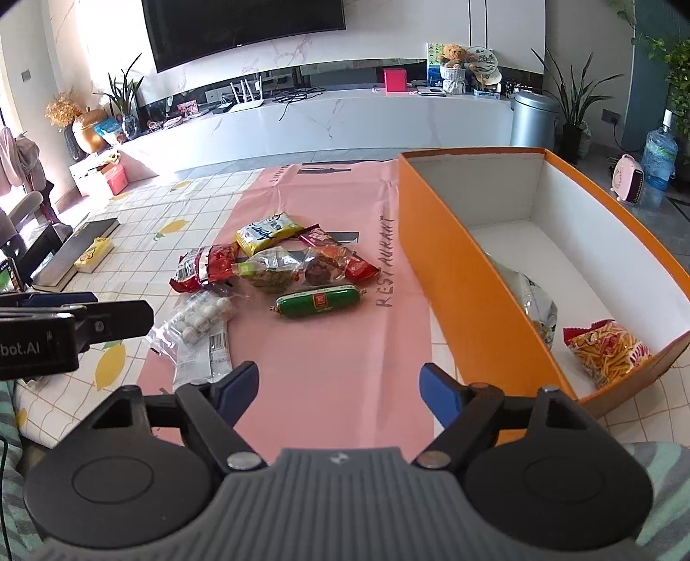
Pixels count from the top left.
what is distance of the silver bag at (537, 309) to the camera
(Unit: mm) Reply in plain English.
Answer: The estimated depth of the silver bag at (537, 309) from the camera is 208 mm.
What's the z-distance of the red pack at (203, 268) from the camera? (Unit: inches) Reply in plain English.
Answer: Along the camera's viewing axis, the red pack at (203, 268) is 13.1 in out.
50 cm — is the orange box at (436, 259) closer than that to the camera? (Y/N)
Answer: Y
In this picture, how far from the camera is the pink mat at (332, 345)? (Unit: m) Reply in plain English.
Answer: The pink mat at (332, 345) lies at roughly 0.295 m from the camera.
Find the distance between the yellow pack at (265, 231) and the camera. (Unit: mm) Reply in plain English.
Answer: In this image, the depth of the yellow pack at (265, 231) is roughly 415 mm.
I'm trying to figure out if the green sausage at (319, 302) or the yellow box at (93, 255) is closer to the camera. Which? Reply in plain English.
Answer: Out of the green sausage at (319, 302) and the yellow box at (93, 255), closest to the camera is the green sausage.
